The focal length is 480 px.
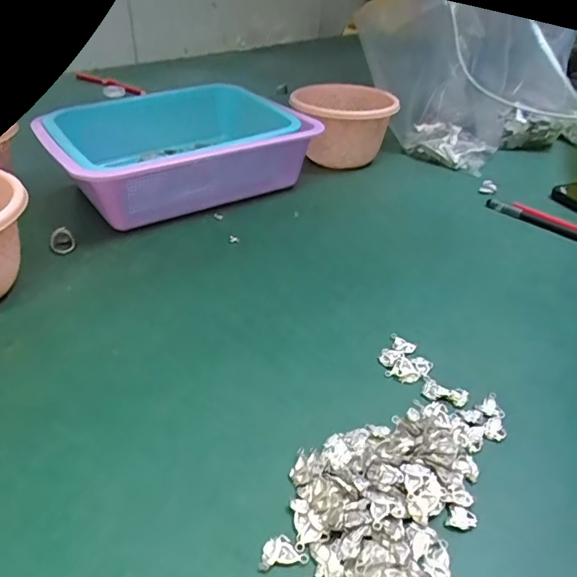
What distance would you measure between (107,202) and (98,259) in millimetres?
62

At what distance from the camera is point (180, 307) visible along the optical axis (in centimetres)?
42.4

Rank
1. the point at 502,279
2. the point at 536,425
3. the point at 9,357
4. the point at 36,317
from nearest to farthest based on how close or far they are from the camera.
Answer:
the point at 536,425 → the point at 9,357 → the point at 36,317 → the point at 502,279

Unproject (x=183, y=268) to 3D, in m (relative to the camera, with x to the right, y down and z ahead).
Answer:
(-0.103, -0.019, 0.470)

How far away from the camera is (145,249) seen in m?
0.50

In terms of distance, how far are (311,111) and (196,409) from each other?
46.9 centimetres

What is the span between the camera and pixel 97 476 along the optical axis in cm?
28.5

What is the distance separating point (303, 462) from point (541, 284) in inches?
11.73

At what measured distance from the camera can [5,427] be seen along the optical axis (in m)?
0.31

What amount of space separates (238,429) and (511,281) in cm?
30.1

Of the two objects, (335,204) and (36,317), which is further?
(335,204)

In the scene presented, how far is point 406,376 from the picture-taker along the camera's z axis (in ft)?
1.16

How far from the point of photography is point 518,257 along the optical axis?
0.49m

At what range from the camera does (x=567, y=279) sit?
46.2 centimetres

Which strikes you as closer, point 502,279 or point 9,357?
point 9,357

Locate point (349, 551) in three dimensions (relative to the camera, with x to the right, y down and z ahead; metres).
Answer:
(0.031, 0.131, 0.240)

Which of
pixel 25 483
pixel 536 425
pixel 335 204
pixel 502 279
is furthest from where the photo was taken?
pixel 335 204

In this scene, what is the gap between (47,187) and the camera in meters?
0.57

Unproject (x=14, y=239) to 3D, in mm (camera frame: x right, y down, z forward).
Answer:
(-233, -42, 410)

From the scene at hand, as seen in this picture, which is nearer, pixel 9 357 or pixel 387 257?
pixel 9 357

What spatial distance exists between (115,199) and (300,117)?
0.25m

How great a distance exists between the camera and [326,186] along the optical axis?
25.52 inches

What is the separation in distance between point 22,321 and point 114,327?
77 mm
